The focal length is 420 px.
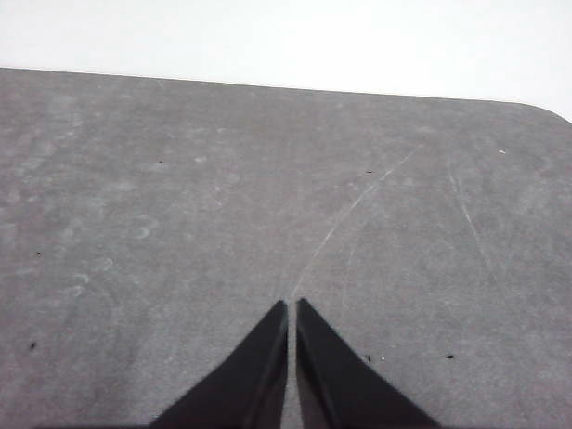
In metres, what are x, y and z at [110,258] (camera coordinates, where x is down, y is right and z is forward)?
(0.032, -0.129, 0.310)

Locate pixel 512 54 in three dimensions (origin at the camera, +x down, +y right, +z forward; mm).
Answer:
(-259, 365, 675)

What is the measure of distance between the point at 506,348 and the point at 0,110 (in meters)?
0.587

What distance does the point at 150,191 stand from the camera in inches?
15.35

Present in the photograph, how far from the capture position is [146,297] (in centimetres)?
28.2

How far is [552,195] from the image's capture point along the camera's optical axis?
18.08 inches

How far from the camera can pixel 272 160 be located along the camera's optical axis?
0.469 m

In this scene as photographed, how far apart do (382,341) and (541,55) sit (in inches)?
25.12

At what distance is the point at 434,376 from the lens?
0.250 m

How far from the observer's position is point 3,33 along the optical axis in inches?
24.54

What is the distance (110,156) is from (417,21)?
1.621 ft

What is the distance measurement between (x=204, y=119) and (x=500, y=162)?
377 mm

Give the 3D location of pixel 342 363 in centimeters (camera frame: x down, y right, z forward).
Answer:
(3.0, 1.1, 8.5)

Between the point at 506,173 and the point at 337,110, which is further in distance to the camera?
the point at 337,110

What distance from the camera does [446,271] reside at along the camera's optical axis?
0.333 m

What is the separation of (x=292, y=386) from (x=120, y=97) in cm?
49.3

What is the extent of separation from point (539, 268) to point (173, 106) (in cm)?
47.2

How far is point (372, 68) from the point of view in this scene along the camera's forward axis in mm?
680

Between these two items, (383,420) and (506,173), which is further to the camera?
(506,173)

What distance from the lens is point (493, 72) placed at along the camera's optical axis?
69.1cm

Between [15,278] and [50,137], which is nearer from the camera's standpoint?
[15,278]

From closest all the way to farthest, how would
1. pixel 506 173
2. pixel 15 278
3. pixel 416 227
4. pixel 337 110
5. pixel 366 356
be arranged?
pixel 366 356, pixel 15 278, pixel 416 227, pixel 506 173, pixel 337 110

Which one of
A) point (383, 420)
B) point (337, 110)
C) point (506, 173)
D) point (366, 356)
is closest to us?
point (383, 420)
